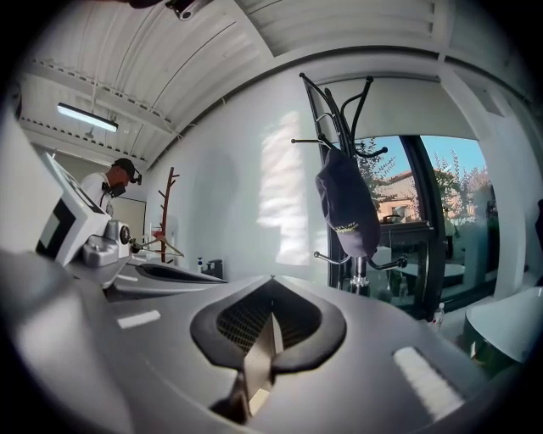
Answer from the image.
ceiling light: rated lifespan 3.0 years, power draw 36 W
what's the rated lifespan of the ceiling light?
the ceiling light's rated lifespan is 3.0 years.
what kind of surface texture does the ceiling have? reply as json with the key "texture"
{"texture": "ridged"}
Which of the spot at [293, 130] and the cap located at [347, 207] is the camera farther from?
the spot at [293, 130]
Given the spot at [185, 229] and the spot at [293, 131], return the one farther from the camera.
the spot at [185, 229]
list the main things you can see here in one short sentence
there's a black coat rack with a dark cap-like item on it, a brown coat rack, a person, a ceiling light, big windows and a white table.
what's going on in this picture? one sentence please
it's a wide fisheye view over a gripper in a bright white room, with a dark item hanging on a stand by the windows and a person off to the left.
What's the distance from my viewpoint to the spot at [234, 241]? A rough figure will do.
827 millimeters
Calculate the distance from the spot at [253, 233] to the cap located at [347, 207]. A rough figure will do.
603 millimeters
